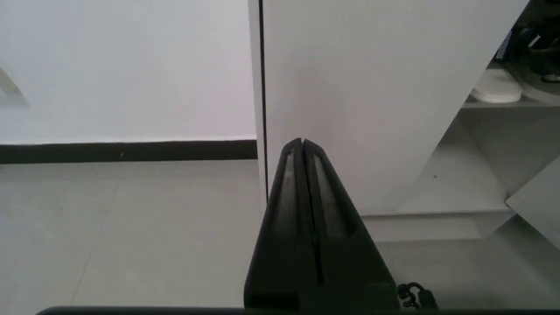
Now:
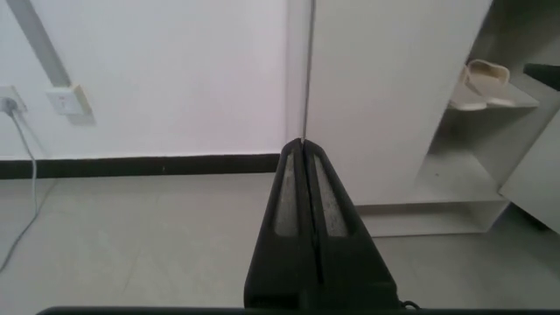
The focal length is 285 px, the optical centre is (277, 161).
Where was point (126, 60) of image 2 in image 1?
[44, 25]
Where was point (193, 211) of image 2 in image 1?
[153, 207]
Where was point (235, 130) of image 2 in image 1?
[199, 113]
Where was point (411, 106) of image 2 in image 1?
[412, 106]
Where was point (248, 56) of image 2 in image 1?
[204, 20]
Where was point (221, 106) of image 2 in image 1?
[178, 84]
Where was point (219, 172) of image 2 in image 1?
[185, 159]
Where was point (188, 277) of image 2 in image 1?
[140, 290]
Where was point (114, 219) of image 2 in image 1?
[61, 216]
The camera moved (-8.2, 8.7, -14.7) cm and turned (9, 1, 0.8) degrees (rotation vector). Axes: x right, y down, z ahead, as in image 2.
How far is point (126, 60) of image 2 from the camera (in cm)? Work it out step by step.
In image 1: (44, 25)
Lens distortion: small
With the camera's turn undone = (44, 25) rotated by (-9, -1, -0.8) degrees = (48, 78)
Shift in x = 48 - 126 = -78 px
Pixels from centre = 48 - 277 = -229 px
Depth = (focal length · move right - pixels from centre · move ahead) / shift = (285 · (-8.2) - (-229) · (-14.7)) / (-78) = (-2337 - 3366.3) / (-78) = -5703.3 / (-78) = 73.1 cm
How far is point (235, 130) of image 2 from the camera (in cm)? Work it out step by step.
In image 1: (199, 113)
Lens distortion: small
With the camera's turn undone = (199, 113) rotated by (-9, -1, -0.8) degrees = (194, 159)
Shift in x = 194 - 235 = -41 px
Pixels from centre = 194 - 277 = -83 px
Depth = (focal length · move right - pixels from centre · move ahead) / shift = (285 · (-8.2) - (-83) · (-14.7)) / (-41) = (-2337 - 1220.1) / (-41) = -3557.1 / (-41) = 86.8 cm
